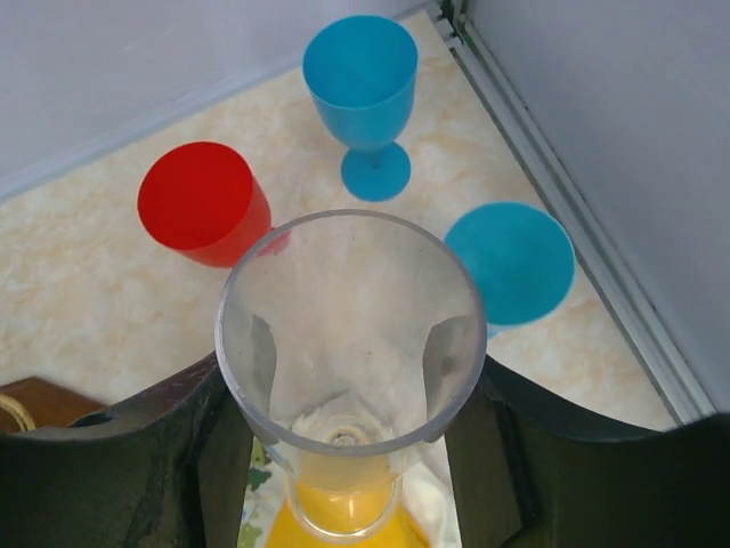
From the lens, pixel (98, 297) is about 47.5 cm away.
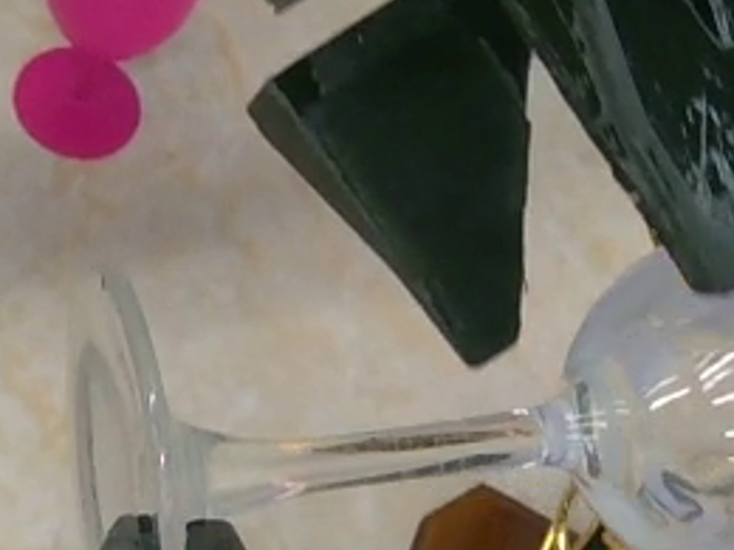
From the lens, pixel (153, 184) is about 63.3 cm away.
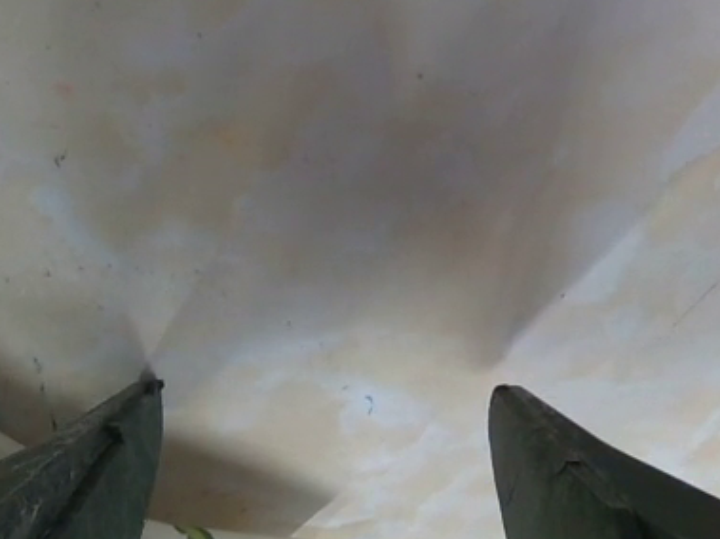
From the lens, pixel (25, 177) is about 10.9 cm away.
